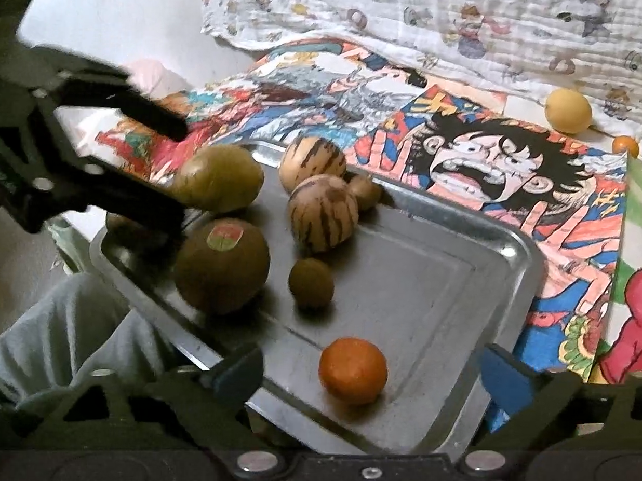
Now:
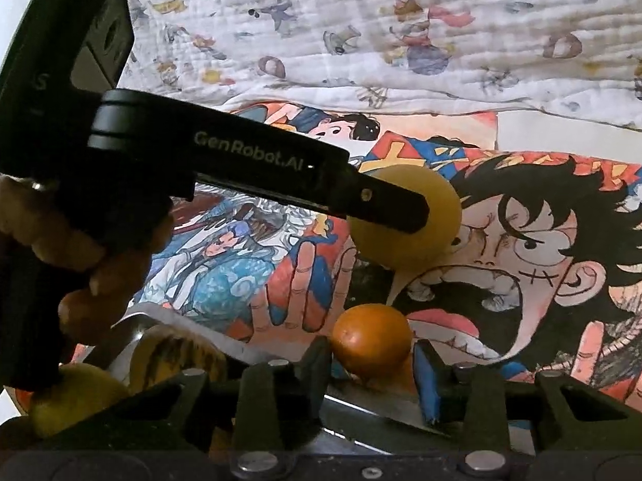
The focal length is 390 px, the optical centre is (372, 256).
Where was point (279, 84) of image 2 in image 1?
[357, 32]
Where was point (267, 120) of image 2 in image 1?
[342, 54]
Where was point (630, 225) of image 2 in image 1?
[573, 171]
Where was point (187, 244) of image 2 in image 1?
[287, 114]
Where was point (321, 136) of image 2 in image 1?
[384, 76]
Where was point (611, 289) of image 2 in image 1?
[554, 192]
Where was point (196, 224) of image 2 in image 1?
[291, 104]
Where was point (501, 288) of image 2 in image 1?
[495, 174]
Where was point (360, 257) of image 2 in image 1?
[415, 144]
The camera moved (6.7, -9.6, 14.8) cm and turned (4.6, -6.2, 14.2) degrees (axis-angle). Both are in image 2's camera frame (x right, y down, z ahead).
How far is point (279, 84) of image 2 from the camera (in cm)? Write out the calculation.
In image 1: (357, 32)
Lens distortion: too large to triangulate
Depth ≈ 42.4 cm
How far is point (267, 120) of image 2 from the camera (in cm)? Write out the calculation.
In image 1: (342, 54)
Lens distortion: too large to triangulate
Depth ≈ 42.1 cm
